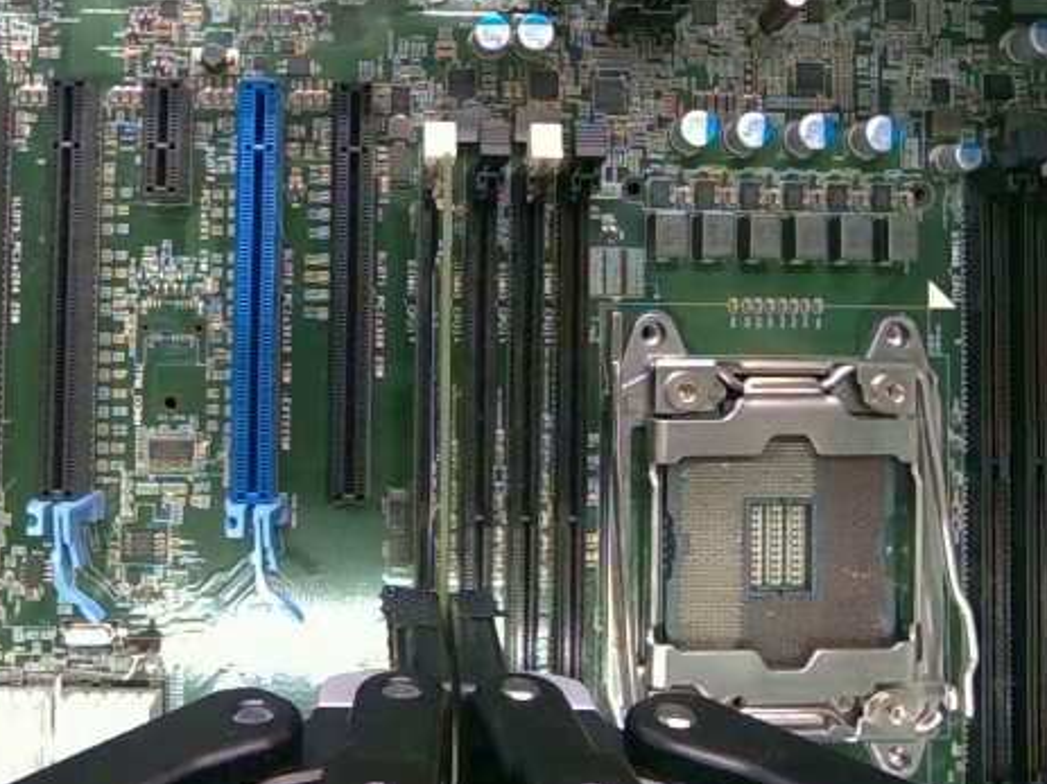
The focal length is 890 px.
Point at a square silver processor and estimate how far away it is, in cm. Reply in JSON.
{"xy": [803, 602], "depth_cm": 19.9}
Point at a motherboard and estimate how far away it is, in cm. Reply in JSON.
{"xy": [261, 276], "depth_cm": 19.6}
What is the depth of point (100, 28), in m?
0.20
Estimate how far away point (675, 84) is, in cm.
20.6
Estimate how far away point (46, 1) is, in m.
0.20
